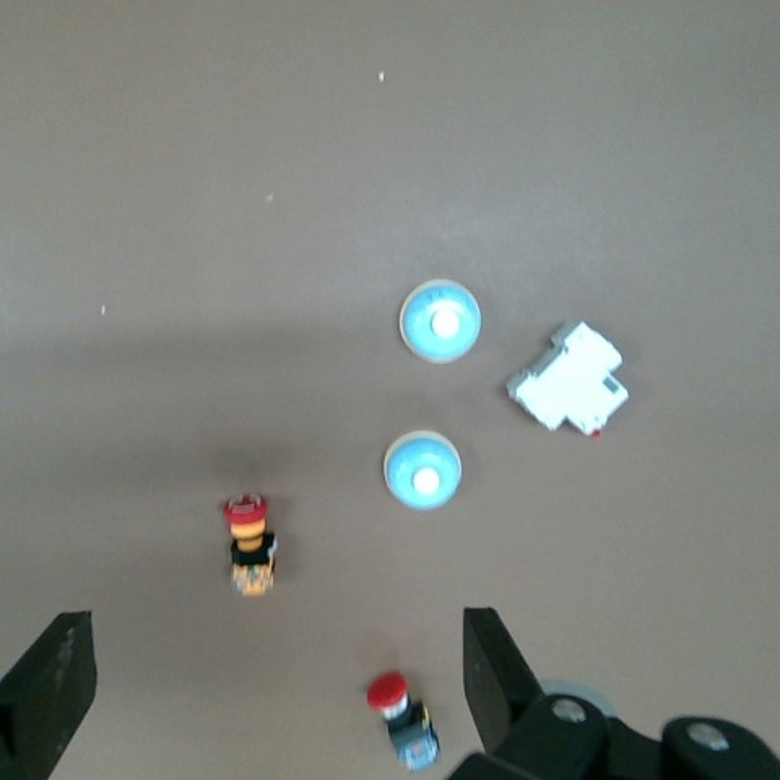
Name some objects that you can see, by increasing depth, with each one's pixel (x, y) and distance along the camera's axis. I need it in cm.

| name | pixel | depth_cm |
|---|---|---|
| blue round container | [439, 320] | 47.6 |
| white toy vehicle | [574, 382] | 48.1 |
| blue round container | [423, 470] | 50.2 |
| toy figure | [252, 548] | 52.7 |
| toy figure | [411, 733] | 54.1 |

